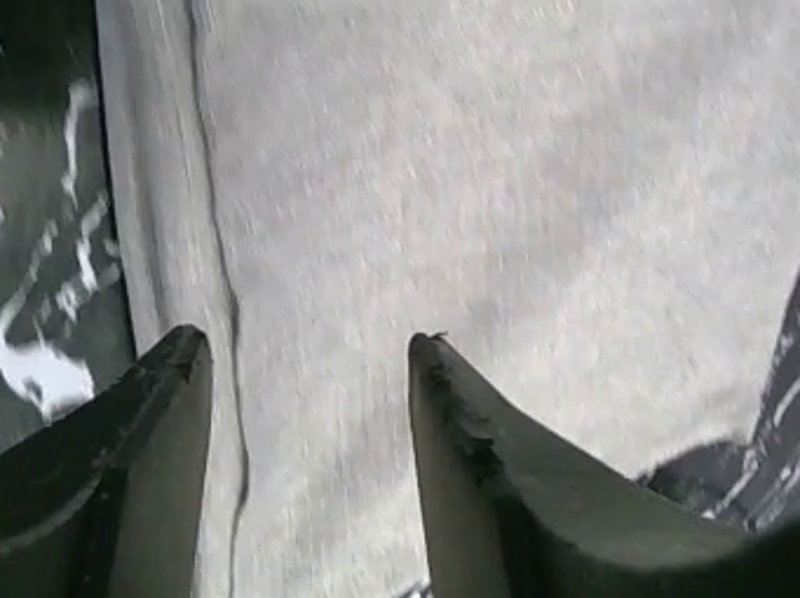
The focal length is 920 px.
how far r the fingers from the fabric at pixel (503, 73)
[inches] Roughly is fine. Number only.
4
